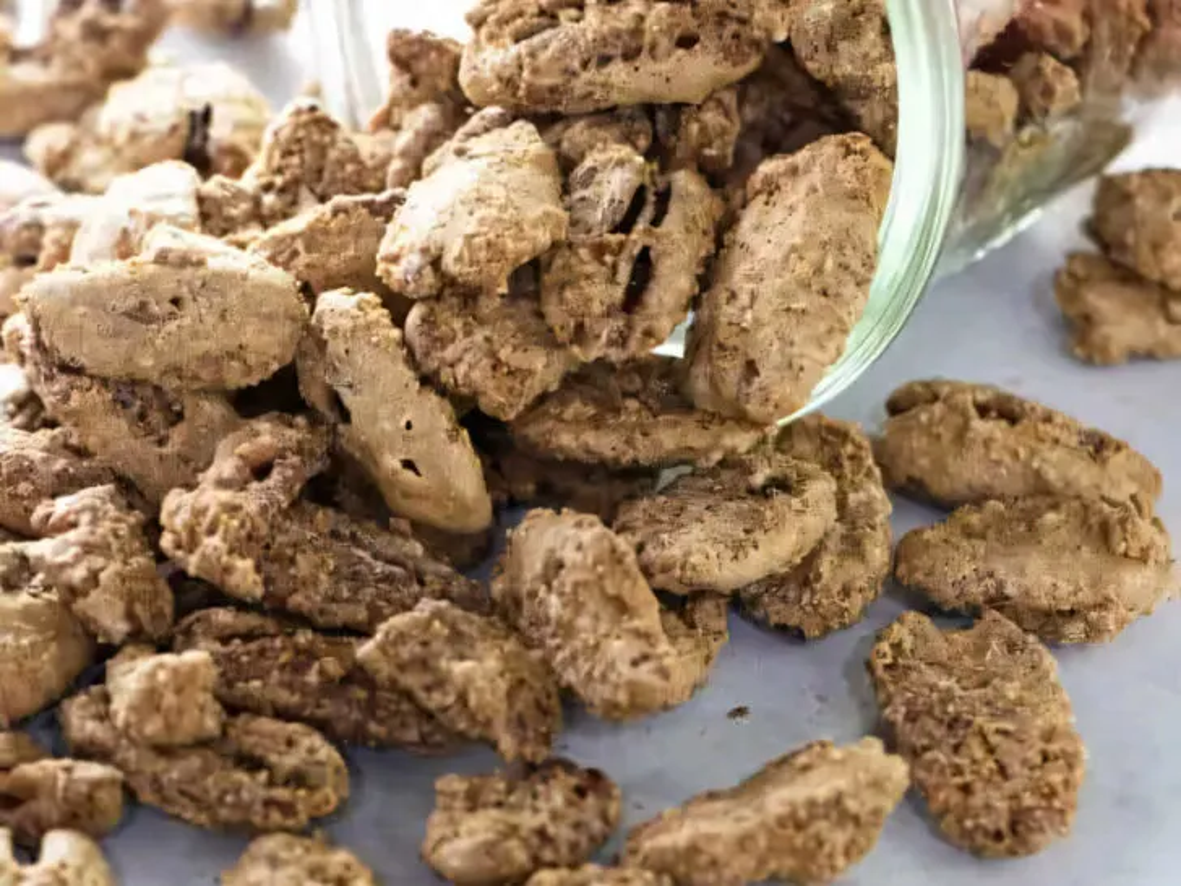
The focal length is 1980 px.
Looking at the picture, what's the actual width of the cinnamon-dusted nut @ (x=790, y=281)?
16 mm
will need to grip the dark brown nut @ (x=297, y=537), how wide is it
19 mm
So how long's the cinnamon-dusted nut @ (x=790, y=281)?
32 mm
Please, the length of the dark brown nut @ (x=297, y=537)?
34 mm
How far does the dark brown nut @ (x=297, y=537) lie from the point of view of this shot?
205 mm
